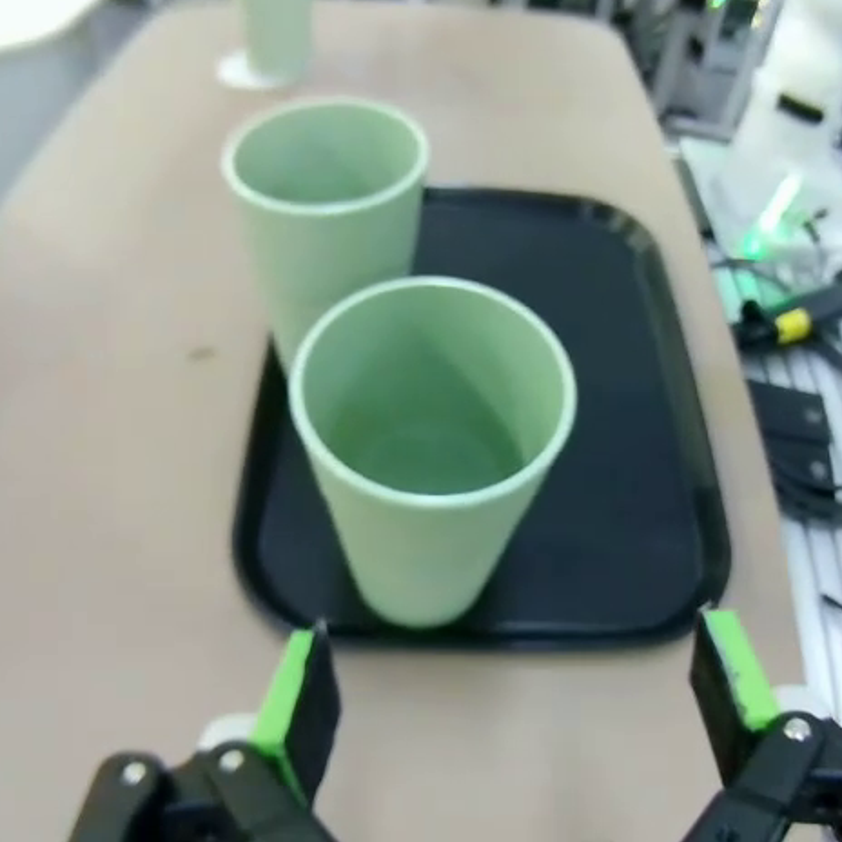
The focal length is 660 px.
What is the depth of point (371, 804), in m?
0.26
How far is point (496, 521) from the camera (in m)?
0.20
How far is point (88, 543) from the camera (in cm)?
31.7
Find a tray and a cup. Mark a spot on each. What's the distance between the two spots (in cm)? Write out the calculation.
Tray: at (619, 548), depth ≈ 34.1 cm
Cup: at (434, 391), depth ≈ 26.0 cm
Gap in the image plane ≈ 12.4 cm
Depth gap = 34.1 - 26.0 = 8.1 cm
Total distance = √(gap in the image plane² + depth gap²) = √(12.4² + 8.1²) = 14.8 cm
